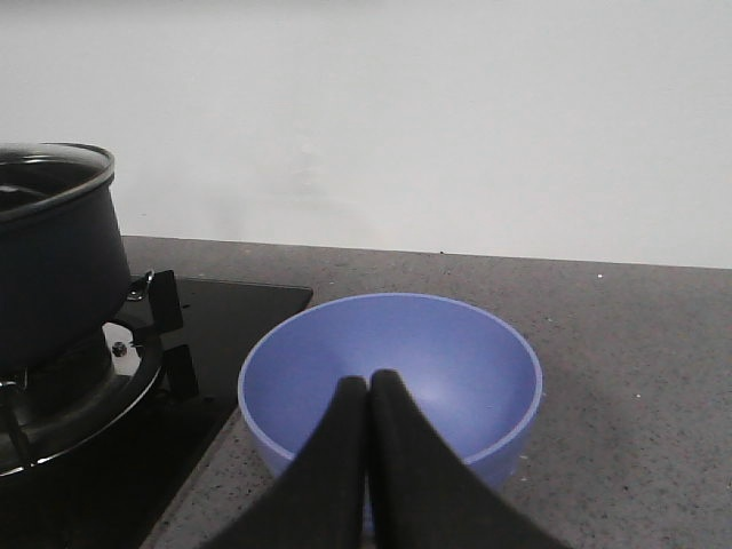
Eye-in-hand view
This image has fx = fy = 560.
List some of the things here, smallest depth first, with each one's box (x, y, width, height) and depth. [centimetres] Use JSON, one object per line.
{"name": "black cooking pot", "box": [0, 144, 130, 235], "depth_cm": 31.3}
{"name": "blue bowl", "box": [239, 293, 303, 197], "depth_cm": 32.7}
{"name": "black gas stove", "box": [0, 271, 312, 278], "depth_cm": 34.6}

